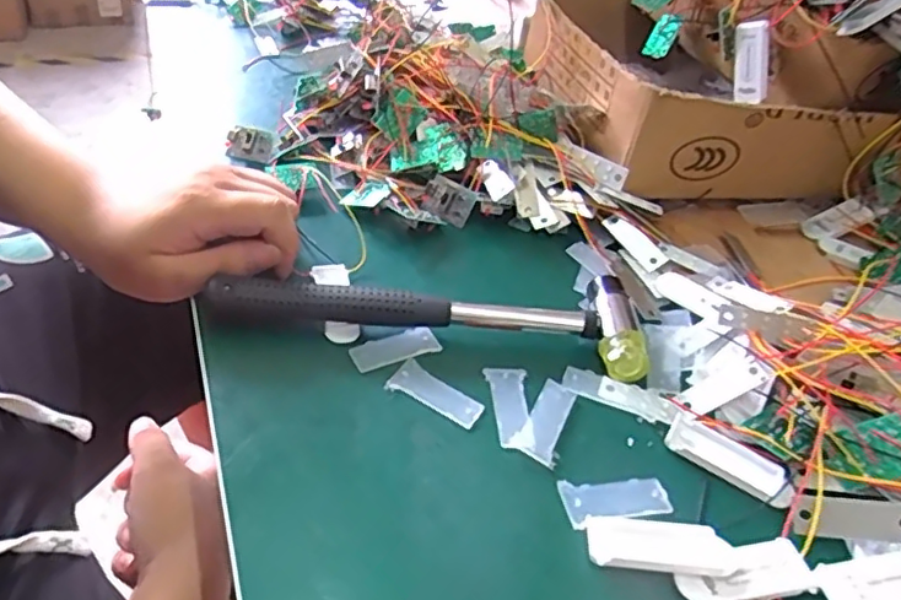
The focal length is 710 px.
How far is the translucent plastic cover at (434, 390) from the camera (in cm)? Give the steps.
Edges: (395, 371), (481, 415)
True span ≈ 4.9 cm
Span in pixels = √((481 − 395)² + (415 − 371)²) = 97 px
Distance = focal length × true span ÷ span in pixels = 710 × 4.9 ÷ 97 = 35.9 cm
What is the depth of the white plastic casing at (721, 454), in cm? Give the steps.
Edges: (670, 425), (792, 495)
True span ≈ 6.7 cm
Span in pixels = √((792 − 670)² + (495 − 425)²) = 141 px
Distance = focal length × true span ÷ span in pixels = 710 × 6.7 ÷ 141 = 33.7 cm
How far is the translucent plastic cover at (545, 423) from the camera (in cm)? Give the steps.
Edges: (560, 384), (534, 459)
True span ≈ 3.9 cm
Span in pixels = √((560 − 534)² + (459 − 384)²) = 79 px
Distance = focal length × true span ÷ span in pixels = 710 × 3.9 ÷ 79 = 35.1 cm
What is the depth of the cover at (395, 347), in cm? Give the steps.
Edges: (352, 361), (435, 337)
True span ≈ 4.7 cm
Span in pixels = √((435 − 352)² + (361 − 337)²) = 86 px
Distance = focal length × true span ÷ span in pixels = 710 × 4.7 ÷ 86 = 38.8 cm
